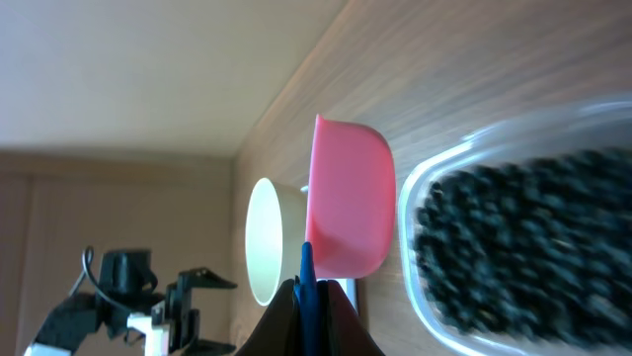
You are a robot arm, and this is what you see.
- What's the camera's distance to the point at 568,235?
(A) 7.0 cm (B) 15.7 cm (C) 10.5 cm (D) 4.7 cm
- (B)
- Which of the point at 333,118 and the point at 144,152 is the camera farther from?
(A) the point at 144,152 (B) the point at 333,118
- (A)
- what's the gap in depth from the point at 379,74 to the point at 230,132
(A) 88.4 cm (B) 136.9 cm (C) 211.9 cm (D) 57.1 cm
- (D)
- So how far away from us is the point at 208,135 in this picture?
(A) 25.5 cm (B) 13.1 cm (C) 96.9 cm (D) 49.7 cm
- (C)
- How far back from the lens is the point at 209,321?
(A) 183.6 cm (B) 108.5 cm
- (B)
